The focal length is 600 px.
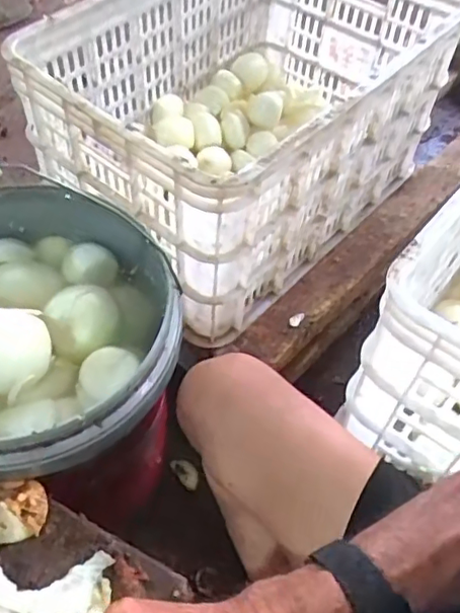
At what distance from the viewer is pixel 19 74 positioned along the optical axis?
2.067 ft

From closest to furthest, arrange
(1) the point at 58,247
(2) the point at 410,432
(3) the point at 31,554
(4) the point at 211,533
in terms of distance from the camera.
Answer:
1. (3) the point at 31,554
2. (2) the point at 410,432
3. (1) the point at 58,247
4. (4) the point at 211,533

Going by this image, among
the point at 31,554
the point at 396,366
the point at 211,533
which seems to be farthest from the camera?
the point at 211,533

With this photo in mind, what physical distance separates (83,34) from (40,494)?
1.745 ft

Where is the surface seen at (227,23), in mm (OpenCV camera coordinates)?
(-4, -414, 885)

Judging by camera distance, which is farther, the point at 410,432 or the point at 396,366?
the point at 410,432

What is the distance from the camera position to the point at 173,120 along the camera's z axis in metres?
0.873

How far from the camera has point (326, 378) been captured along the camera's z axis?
36.18 inches

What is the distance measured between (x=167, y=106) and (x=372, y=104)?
30.9cm

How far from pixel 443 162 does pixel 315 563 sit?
2.673 ft

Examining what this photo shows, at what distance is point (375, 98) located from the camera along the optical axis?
0.697 meters

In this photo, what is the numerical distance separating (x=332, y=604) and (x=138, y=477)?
17.74 inches

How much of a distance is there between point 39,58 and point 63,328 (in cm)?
33.6

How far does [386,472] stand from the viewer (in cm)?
51.4

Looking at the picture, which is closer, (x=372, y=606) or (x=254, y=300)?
(x=372, y=606)

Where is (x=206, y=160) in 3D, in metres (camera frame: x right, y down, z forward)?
(-0.034, -0.204, 0.840)

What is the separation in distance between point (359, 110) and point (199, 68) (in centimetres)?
32.1

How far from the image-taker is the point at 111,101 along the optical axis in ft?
2.647

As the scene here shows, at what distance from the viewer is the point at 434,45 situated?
74.3 centimetres

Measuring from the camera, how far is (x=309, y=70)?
0.957m

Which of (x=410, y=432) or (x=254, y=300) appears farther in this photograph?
(x=254, y=300)

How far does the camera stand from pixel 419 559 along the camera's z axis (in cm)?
32.6

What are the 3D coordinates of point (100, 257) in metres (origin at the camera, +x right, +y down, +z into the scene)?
(-0.142, -0.053, 0.652)
